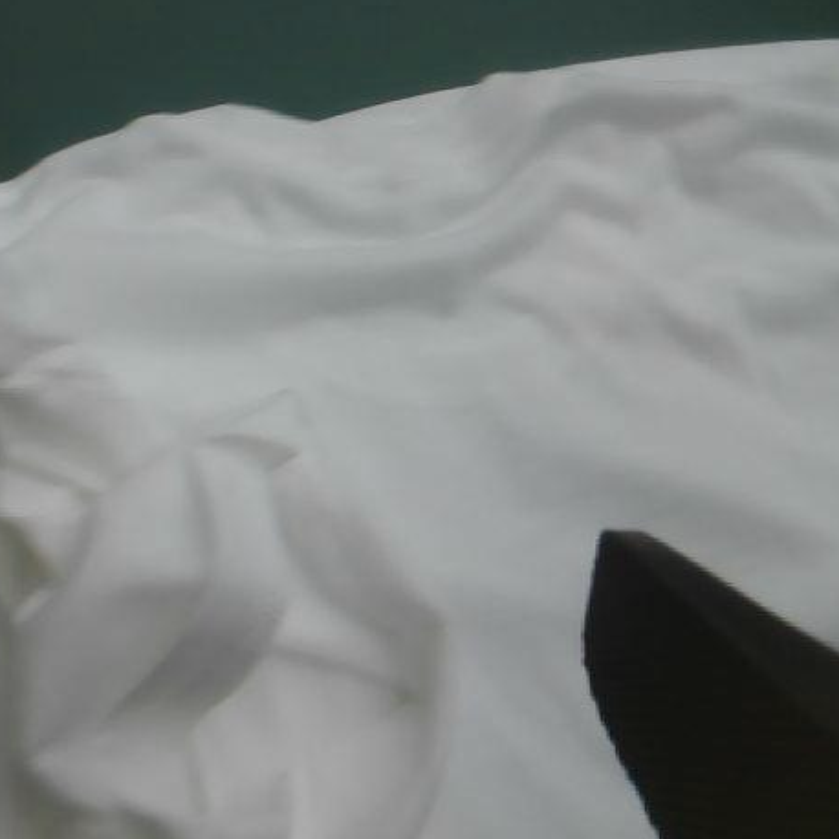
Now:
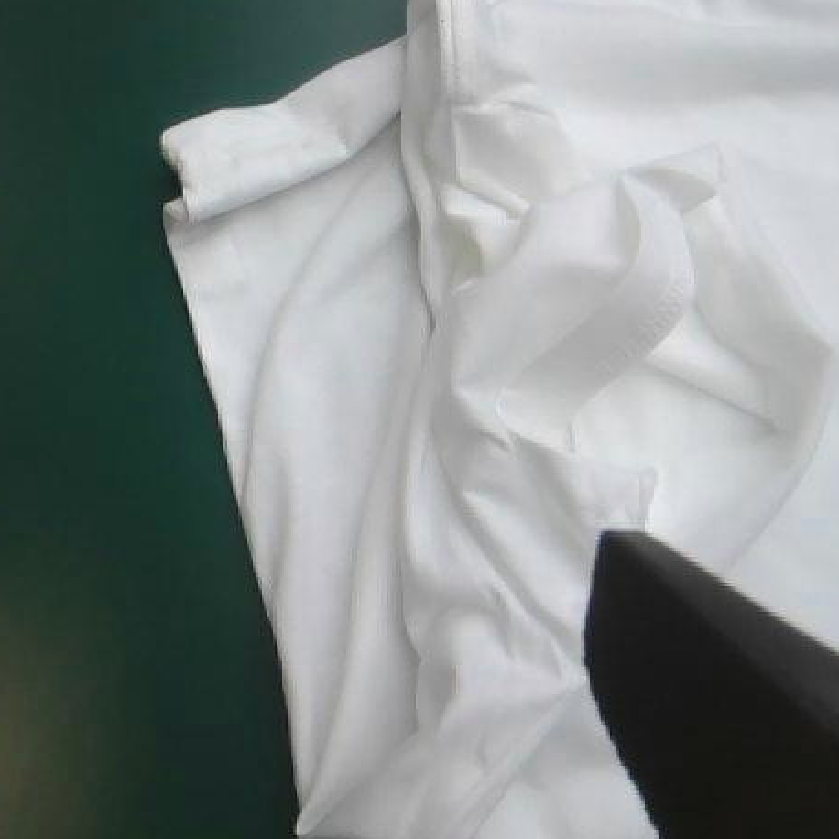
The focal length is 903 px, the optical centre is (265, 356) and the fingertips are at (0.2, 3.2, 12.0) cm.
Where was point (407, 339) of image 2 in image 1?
out of view
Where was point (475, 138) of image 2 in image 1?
[15, 413]
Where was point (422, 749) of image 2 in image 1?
out of view
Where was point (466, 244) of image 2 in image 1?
[24, 551]
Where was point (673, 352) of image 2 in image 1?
[290, 630]
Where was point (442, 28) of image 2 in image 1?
out of view
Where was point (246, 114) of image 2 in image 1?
out of view
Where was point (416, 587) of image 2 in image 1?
out of view
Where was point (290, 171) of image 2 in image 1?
out of view
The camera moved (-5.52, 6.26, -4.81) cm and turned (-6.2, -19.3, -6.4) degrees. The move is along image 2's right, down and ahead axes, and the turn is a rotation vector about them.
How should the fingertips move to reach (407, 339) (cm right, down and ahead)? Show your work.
Same point in image 1: out of view, so can't triangulate
Depth by eye: about 31.1 cm
Right of the camera = (x - centre x) * depth / focal length = (407 - 265) * 31.1 / 903 = 4.9 cm
Down from the camera = (y - centre y) * depth / focal length = (339 - 356) * 31.1 / 903 = -0.6 cm
Offset = (right, down, depth) - fingertips = (4.9, -0.6, 31.1) - (0.2, 3.2, 12.0) = (4.7, -3.8, 19.1) cm
Is that point where the fingertips would close? no
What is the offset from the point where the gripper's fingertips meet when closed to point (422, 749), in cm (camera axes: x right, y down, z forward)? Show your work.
Same point in image 1: out of view, so can't triangulate
Depth by eye: about 25.6 cm
Right of the camera = (x - centre x) * depth / focal length = (422 - 265) * 25.6 / 903 = 4.5 cm
Down from the camera = (y - centre y) * depth / focal length = (749 - 356) * 25.6 / 903 = 11.1 cm
Offset = (right, down, depth) - fingertips = (4.5, 11.1, 25.6) - (0.2, 3.2, 12.0) = (4.3, 7.9, 13.6) cm
Is that point where the fingertips would close? no
